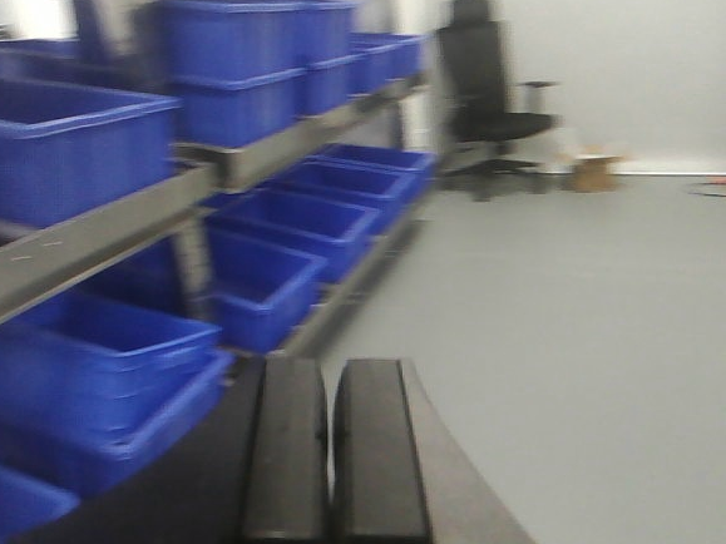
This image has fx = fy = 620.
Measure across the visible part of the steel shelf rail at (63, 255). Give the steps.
True span ≈ 9.3 cm
Edge pixels: (50, 228), (77, 282)
Span in pixels = sqrt((77 - 50)^2 + (282 - 228)^2) = 60 px
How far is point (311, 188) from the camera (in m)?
2.469
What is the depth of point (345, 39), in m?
1.853
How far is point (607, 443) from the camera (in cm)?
150.5
